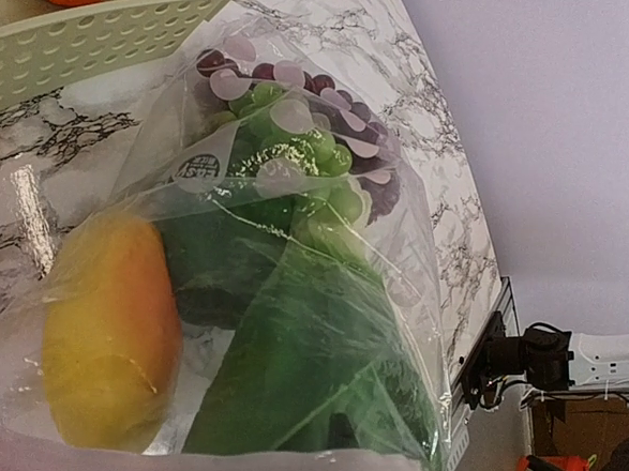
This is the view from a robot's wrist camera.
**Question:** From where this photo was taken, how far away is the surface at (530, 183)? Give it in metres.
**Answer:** Somewhere near 0.578 metres.

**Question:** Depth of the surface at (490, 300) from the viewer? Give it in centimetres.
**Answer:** The depth is 57.7 centimetres.

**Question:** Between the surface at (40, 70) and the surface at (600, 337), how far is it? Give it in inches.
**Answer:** That's roughly 25.0 inches.

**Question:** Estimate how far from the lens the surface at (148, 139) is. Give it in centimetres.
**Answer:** It's about 21.3 centimetres away.

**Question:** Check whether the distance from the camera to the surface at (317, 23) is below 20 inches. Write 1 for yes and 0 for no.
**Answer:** 1

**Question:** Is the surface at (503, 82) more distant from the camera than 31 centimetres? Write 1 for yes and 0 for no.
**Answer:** 1

